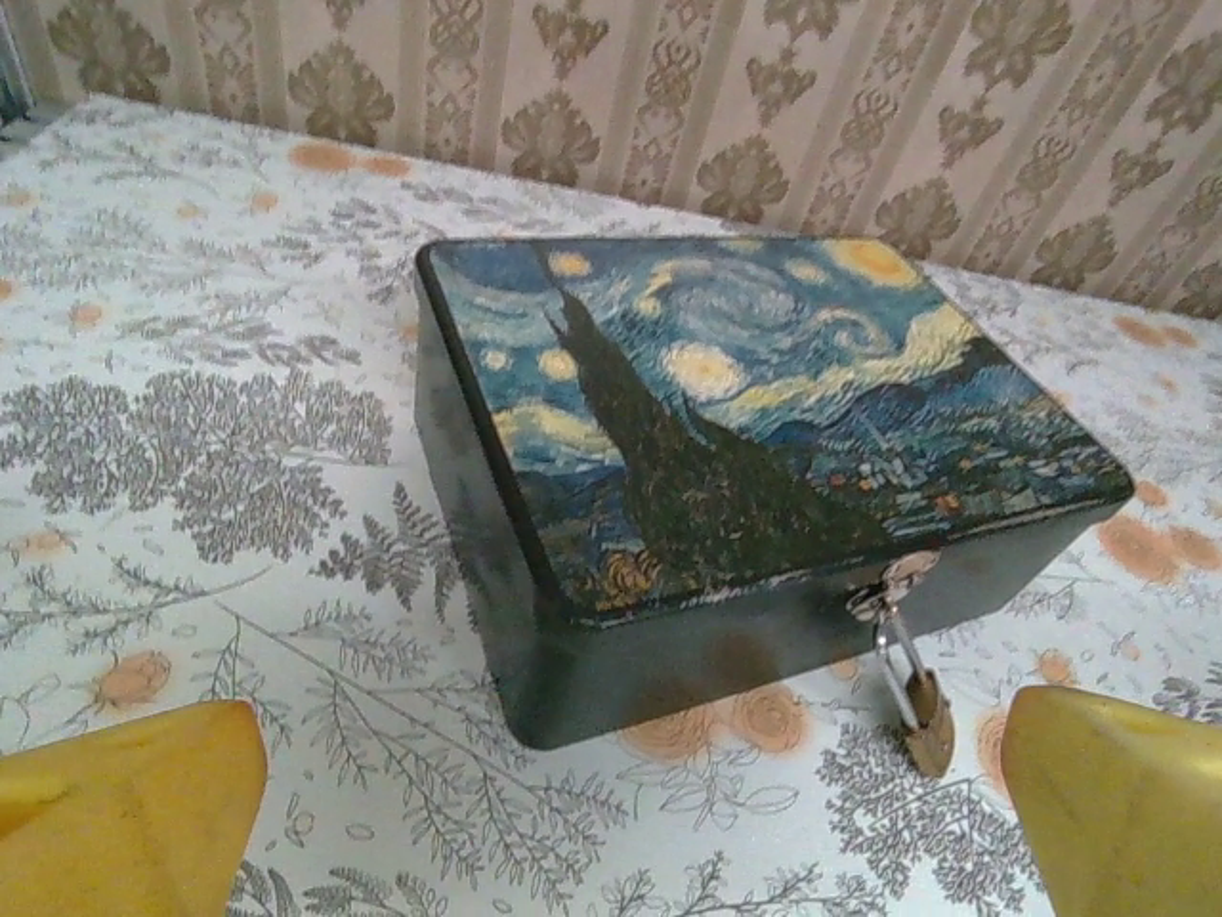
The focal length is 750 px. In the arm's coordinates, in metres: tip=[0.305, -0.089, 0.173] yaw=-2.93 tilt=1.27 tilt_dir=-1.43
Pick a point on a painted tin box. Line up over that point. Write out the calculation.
Painted tin box: at (764, 421)
Where the gripper would land: below the picture
Gap right in the picture ≈ 0.066 m
Gap up in the picture ≈ 0.152 m
Picture right, in the arm's axes = (cos(yaw), sin(yaw)) = (cos(-2.93), sin(-2.93)) = (-0.978, -0.210)
Picture up, in the arm's axes = (-sin(yaw), cos(yaw)) = (0.210, -0.978)
Move = gap right · picture right + gap up · picture up = 0.066 · (-0.978, -0.210) + 0.152 · (0.210, -0.978) = (-0.033, -0.163) m
Goal = tip + move = (0.305, -0.089) + (-0.033, -0.163) = (0.272, -0.252) m
Distance to move = √((-0.033)² + (-0.163)²) = 0.166 m
Lined up before moving (within 0.02 m)? 0.166 ≥ 0.02, so no
